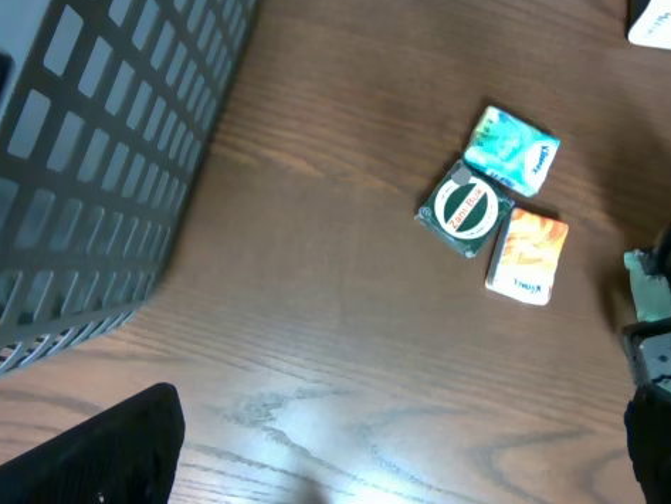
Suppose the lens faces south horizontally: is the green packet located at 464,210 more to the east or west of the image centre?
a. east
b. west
b
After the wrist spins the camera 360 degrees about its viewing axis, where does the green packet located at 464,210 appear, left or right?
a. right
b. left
a
